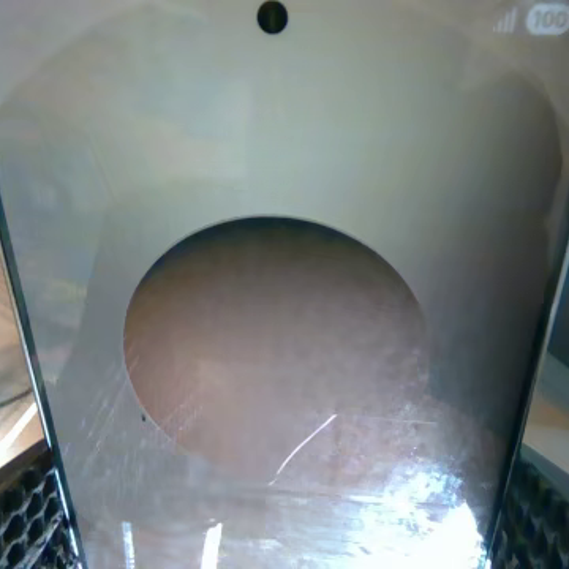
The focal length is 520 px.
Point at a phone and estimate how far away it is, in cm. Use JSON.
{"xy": [285, 171], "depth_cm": 7.1}
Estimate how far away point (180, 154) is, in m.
0.07
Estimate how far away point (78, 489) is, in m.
0.09
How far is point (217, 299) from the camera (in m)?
0.08
